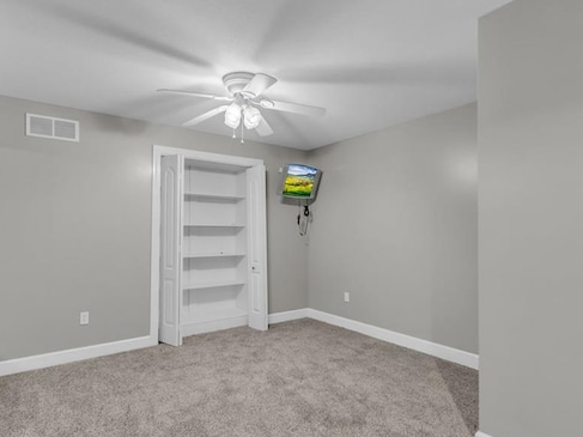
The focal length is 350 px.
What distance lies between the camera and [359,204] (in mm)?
4633

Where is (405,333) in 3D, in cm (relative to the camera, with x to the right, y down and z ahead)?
(128, 130, 402)

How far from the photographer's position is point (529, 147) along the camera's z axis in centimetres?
190

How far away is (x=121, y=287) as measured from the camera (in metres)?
3.77

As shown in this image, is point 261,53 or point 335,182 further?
point 335,182

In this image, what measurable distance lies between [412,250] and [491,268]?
6.56 feet

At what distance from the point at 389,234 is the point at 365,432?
8.01 feet

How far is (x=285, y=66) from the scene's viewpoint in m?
2.74

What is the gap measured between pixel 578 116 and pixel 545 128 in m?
0.14

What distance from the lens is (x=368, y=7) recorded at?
205 centimetres

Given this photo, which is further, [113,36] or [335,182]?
[335,182]

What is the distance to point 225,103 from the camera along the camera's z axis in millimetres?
3493

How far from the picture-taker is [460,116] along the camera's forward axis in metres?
3.61

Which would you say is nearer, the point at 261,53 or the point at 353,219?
the point at 261,53

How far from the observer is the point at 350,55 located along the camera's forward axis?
102 inches

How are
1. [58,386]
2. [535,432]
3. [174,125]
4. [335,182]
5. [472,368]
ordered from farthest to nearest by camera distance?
[335,182], [174,125], [472,368], [58,386], [535,432]

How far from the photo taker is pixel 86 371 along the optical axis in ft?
10.4

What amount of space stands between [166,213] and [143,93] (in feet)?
4.54

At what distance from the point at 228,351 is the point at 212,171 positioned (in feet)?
8.11

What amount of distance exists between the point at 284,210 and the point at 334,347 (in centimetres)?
210

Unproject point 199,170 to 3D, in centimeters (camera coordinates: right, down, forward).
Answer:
(-128, -66, 490)

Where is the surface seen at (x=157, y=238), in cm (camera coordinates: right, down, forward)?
(-153, 23, 400)

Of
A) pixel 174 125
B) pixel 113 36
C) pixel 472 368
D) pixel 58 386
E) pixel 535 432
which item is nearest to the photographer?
pixel 535 432
